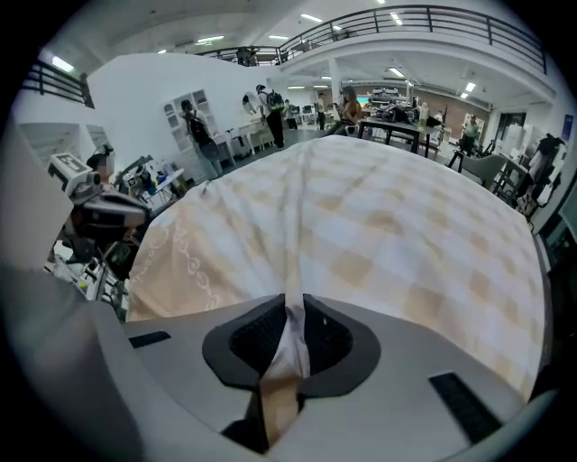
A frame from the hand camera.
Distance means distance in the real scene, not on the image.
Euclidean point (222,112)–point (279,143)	1.52 metres.
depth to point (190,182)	2.45 metres.
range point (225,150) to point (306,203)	3.34 metres.
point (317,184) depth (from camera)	0.20 metres.
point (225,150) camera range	2.57 metres.
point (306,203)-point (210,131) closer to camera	Point (306,203).
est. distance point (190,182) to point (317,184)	3.39 metres.
